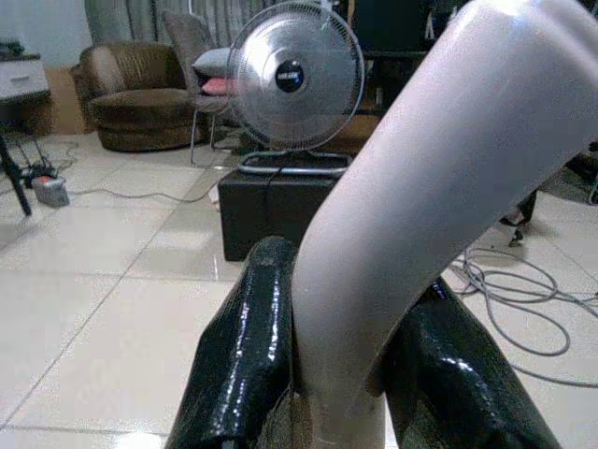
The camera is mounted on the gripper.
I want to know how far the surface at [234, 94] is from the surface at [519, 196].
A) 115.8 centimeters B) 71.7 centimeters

A

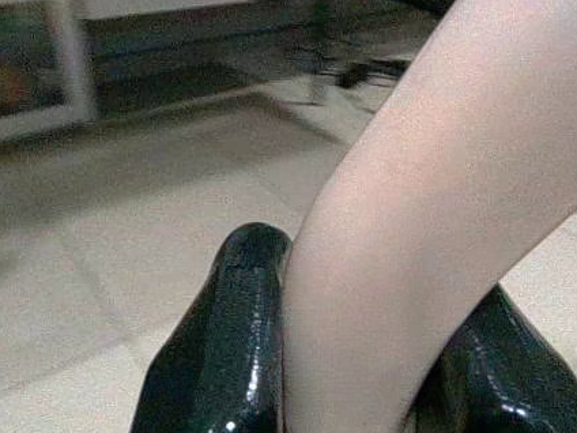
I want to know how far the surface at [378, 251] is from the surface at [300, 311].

1.4 centimeters

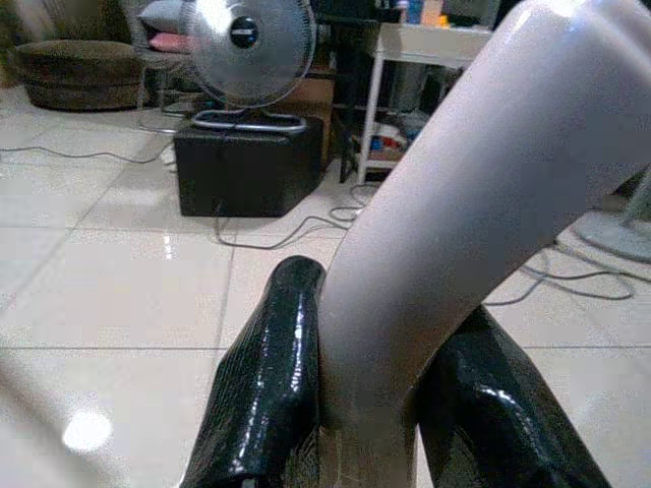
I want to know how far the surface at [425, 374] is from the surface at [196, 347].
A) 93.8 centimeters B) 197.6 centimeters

A

